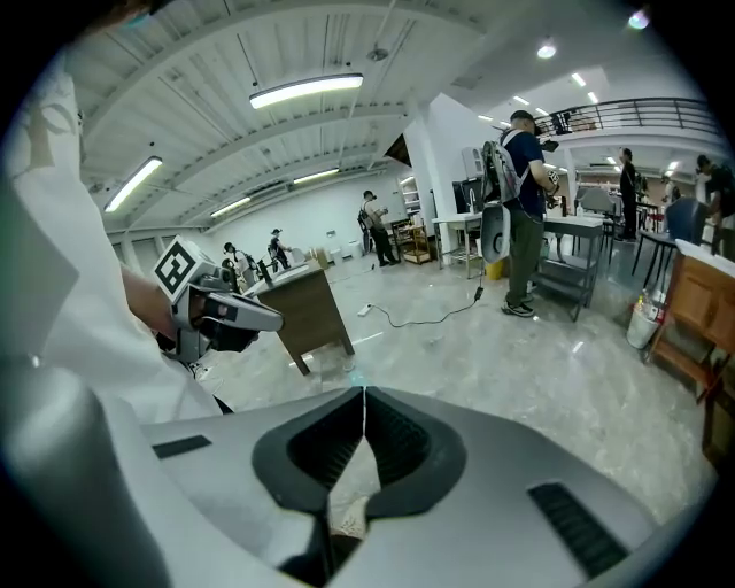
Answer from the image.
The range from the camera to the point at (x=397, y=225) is 3405 millimetres.
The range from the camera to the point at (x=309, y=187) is 4204 millimetres.
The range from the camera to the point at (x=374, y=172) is 4513 millimetres.
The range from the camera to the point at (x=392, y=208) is 5014 millimetres.
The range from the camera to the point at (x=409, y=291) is 2231 millimetres.
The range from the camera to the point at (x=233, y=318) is 193 millimetres.
